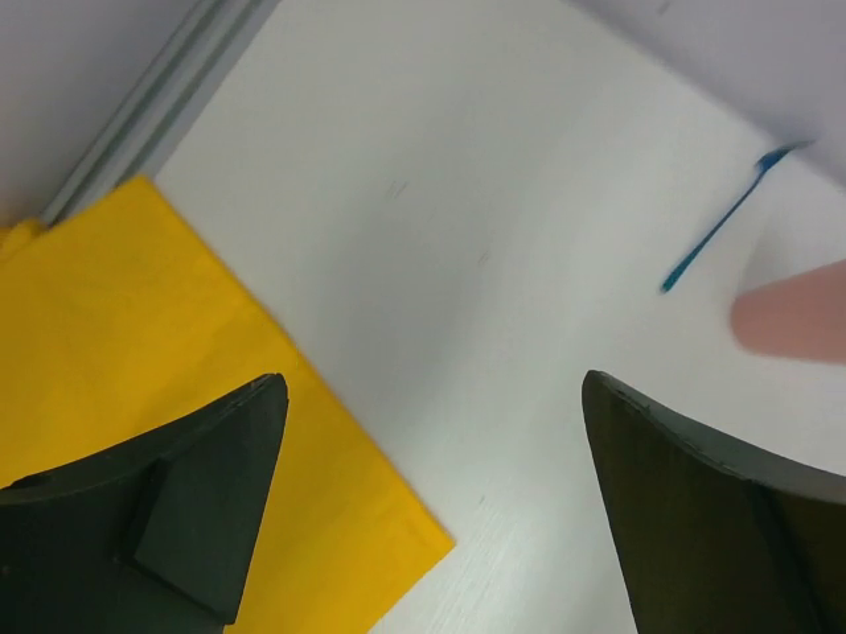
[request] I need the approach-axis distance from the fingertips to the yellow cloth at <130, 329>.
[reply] 159 millimeters
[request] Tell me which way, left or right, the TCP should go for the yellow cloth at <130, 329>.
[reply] left
